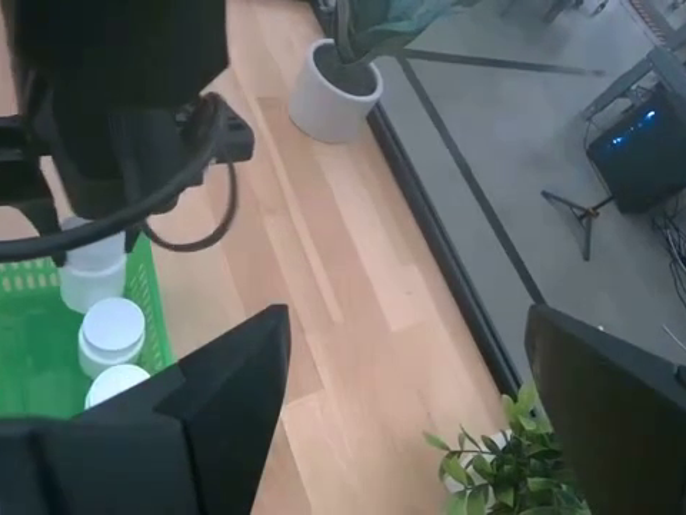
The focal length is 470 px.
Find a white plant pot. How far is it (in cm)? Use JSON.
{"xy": [330, 112], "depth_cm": 52.7}
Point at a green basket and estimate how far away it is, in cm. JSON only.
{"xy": [19, 376], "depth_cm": 31.8}
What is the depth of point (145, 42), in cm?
15.0
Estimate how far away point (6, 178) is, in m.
0.22
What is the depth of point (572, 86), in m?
3.28
